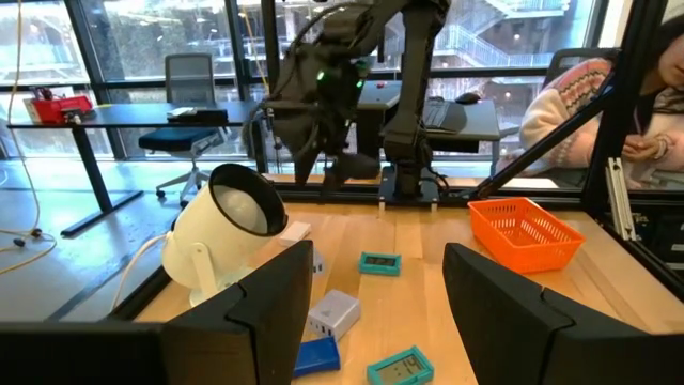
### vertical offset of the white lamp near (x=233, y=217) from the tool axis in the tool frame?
down by 11.1 cm

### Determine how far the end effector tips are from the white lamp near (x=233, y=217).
approximately 34.0 cm

